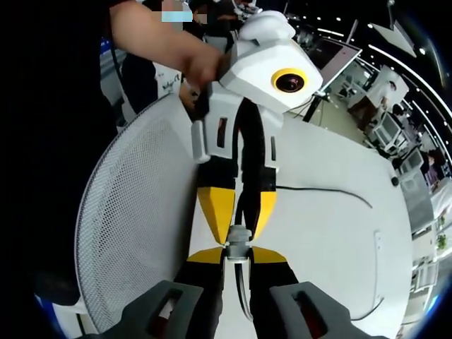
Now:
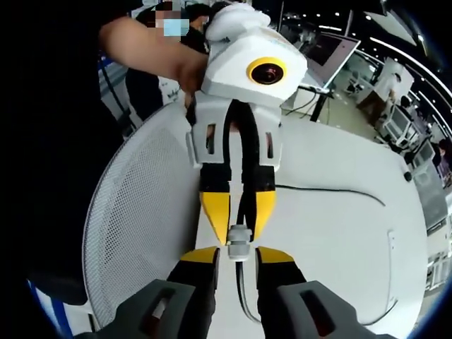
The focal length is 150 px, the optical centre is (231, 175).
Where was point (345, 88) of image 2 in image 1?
[337, 92]
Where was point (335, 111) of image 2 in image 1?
[328, 114]
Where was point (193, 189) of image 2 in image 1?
[188, 185]
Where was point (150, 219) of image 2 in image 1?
[145, 213]
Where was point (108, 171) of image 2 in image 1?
[103, 161]
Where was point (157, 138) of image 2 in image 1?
[156, 129]
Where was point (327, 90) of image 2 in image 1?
[323, 93]
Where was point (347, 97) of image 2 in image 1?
[338, 101]
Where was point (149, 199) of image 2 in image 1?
[144, 192]
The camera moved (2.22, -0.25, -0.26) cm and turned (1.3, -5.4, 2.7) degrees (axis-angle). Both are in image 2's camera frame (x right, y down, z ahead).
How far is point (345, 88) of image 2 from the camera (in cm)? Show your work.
In image 1: (337, 92)
Lens distortion: too large to triangulate
Estimated depth ≈ 282.3 cm
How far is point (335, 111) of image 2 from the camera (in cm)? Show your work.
In image 1: (328, 114)
Lens distortion: too large to triangulate
Estimated depth ≈ 198.3 cm
